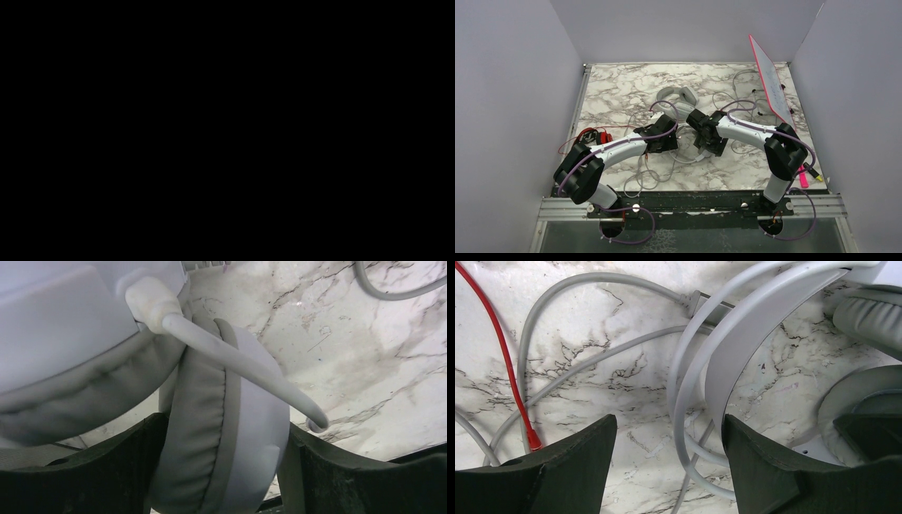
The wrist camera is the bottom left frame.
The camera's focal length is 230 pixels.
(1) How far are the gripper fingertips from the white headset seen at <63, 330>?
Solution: approx. 98 millimeters
